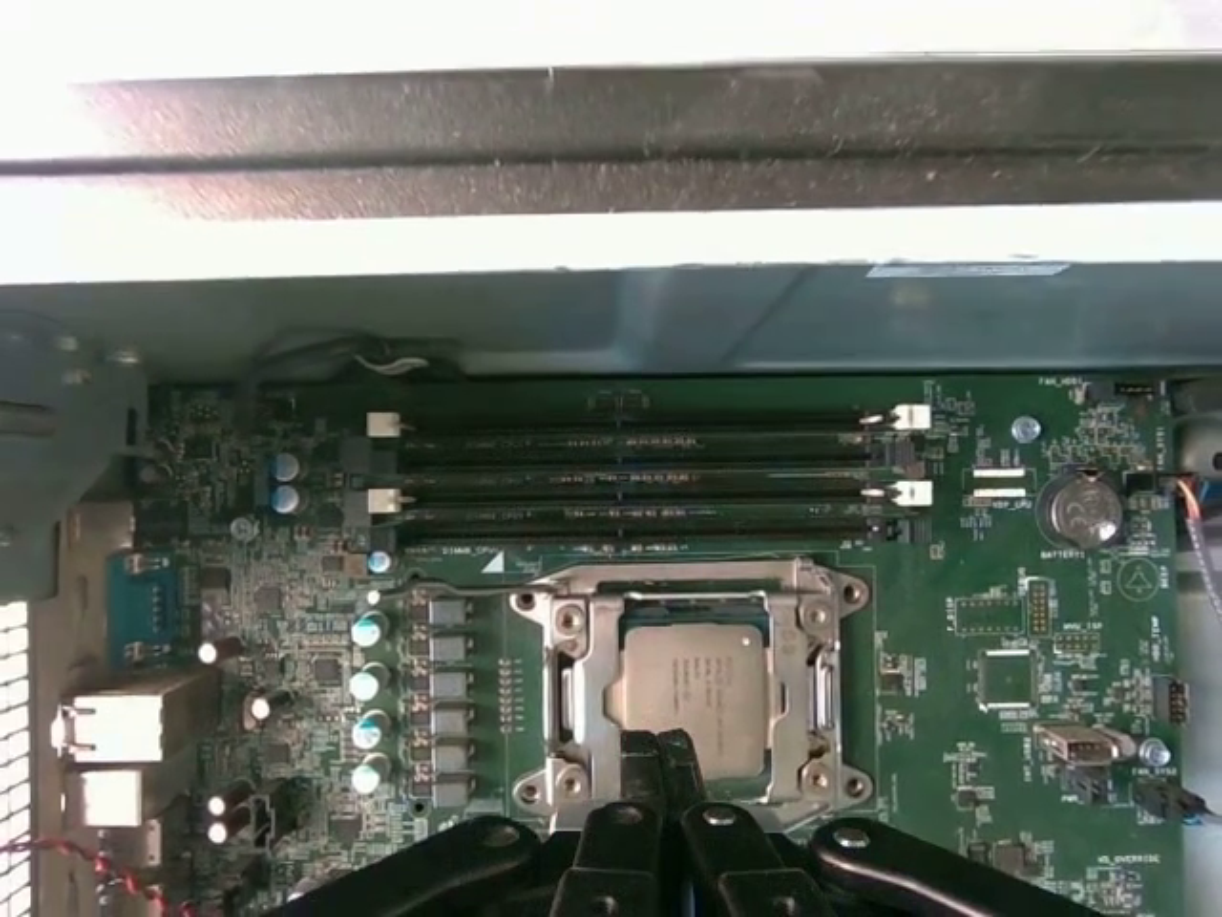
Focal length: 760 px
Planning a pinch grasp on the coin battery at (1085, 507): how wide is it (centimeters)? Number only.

2.3

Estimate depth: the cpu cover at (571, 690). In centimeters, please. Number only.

21.1

